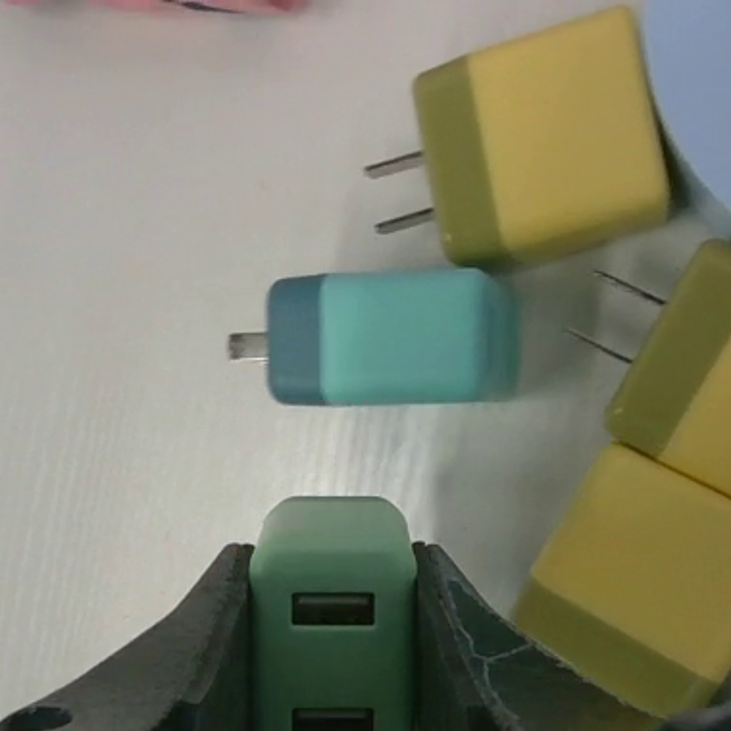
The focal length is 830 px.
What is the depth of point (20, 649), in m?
0.260
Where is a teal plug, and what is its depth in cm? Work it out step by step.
Position in the image: (385, 337)
Edge pixels: (371, 273), (375, 402)
Size in pixels = √((375 − 371)² + (402 − 273)²) = 129 px
True size ≈ 2.5 cm
Distance from the camera = focal length × true size ÷ size in pixels = 830 × 2.5 ÷ 129 = 16.1 cm
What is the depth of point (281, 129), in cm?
21.1
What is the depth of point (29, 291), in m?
0.248
